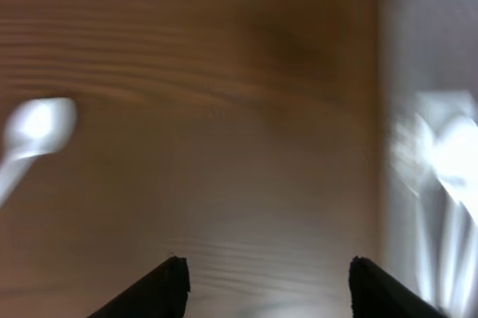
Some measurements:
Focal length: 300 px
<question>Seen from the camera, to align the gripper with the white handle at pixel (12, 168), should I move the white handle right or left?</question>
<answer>right</answer>
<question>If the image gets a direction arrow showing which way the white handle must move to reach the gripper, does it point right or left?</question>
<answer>right</answer>
